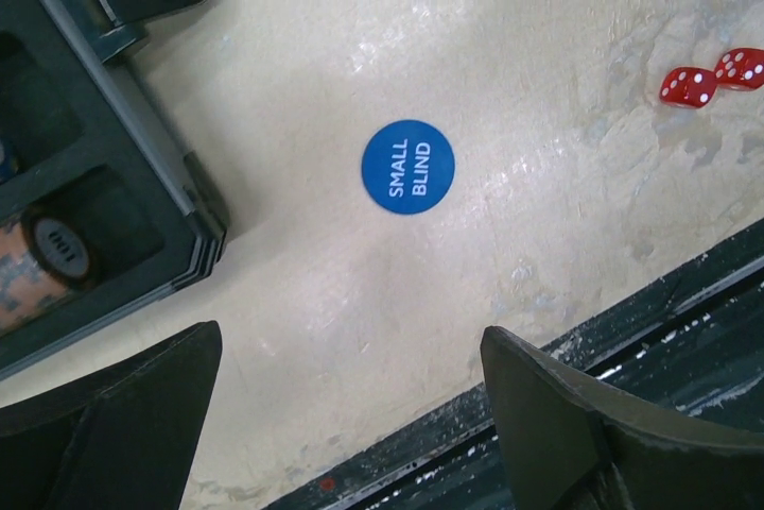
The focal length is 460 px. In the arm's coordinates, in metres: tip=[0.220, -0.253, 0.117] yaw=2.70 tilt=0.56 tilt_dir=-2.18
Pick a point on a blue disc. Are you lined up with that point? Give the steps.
Blue disc: pixel (407, 167)
Going straight down, the gripper lands at: (338, 247)
Error right in the picture ≈ 0.036 m
Error up in the picture ≈ 0.043 m
Picture right, in the arm's axes = (cos(yaw), sin(yaw)) = (cos(2.70), sin(2.70)) = (-0.904, 0.427)
Picture up, in the arm's axes = (-sin(yaw), cos(yaw)) = (-0.427, -0.904)
Move = error right × picture right + error up × picture up = 0.036 × (-0.904, 0.427) + 0.043 × (-0.427, -0.904) = (-0.051, -0.024) m
Target = tip + move = (0.220, -0.253) + (-0.051, -0.024) = (0.169, -0.277) m
Length of the move = √((-0.051)² + (-0.024)²) = 0.056 m
Lined up (within 0.02 m)? 0.056 ≥ 0.02, so no
